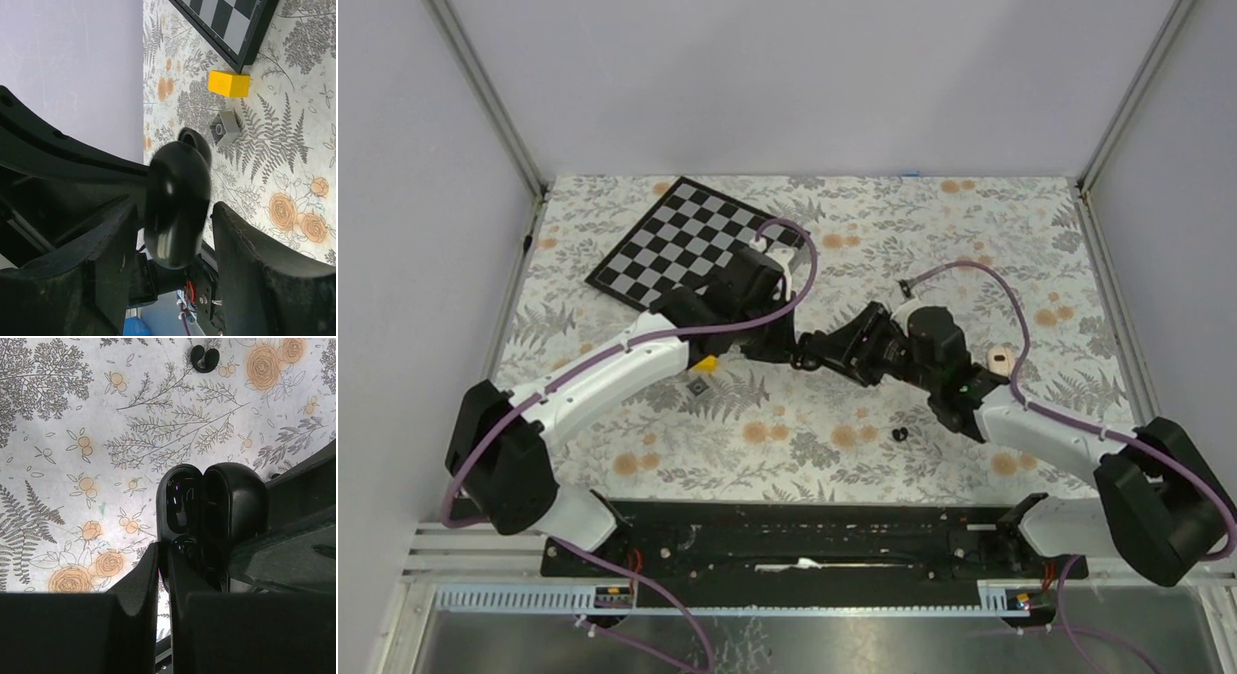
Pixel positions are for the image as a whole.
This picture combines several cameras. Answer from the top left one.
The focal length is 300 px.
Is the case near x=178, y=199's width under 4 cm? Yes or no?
yes
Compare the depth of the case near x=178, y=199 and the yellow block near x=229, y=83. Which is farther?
the yellow block
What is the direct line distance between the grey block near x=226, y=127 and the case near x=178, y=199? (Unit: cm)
24.8 cm
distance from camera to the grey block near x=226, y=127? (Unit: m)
0.355 m
